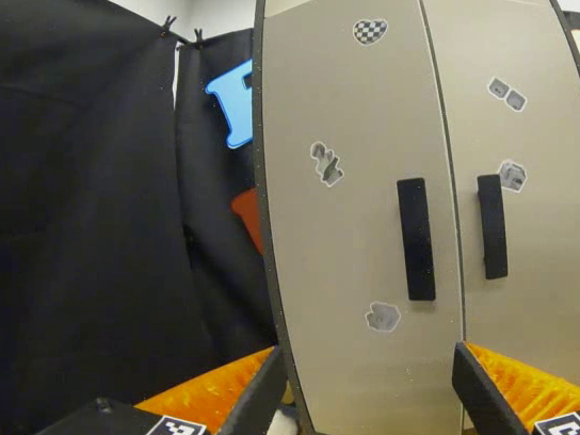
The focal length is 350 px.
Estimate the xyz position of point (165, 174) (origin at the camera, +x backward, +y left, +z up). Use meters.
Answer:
(-1.087, 0.419, 0.153)

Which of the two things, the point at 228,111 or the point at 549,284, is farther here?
the point at 228,111

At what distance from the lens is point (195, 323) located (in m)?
1.138

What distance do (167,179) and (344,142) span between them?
83.8 cm

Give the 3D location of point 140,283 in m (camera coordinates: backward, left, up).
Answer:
(-0.945, 0.457, -0.219)

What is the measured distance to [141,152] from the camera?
3.231ft

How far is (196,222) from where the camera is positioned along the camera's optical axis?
1.155 m

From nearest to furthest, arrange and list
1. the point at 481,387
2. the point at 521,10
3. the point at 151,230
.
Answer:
the point at 481,387, the point at 521,10, the point at 151,230

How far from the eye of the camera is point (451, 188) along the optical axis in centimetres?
34.7

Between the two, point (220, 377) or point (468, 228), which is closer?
point (220, 377)

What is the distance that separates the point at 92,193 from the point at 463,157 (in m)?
0.871

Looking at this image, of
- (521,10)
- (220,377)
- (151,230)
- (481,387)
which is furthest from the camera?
(151,230)

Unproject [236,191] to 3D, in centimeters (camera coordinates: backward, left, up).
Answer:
(-116.9, 18.7, 9.8)

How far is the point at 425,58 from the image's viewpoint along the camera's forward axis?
1.121 ft

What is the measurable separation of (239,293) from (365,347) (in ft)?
2.708

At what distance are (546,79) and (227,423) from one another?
52.5 cm

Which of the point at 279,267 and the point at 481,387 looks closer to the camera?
the point at 481,387

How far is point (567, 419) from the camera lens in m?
0.052

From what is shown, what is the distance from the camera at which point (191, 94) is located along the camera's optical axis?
114.2 cm

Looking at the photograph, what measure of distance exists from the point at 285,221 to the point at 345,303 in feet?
0.468

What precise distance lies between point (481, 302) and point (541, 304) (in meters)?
0.099

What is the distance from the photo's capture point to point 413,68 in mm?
352

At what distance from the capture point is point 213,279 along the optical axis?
1.189m
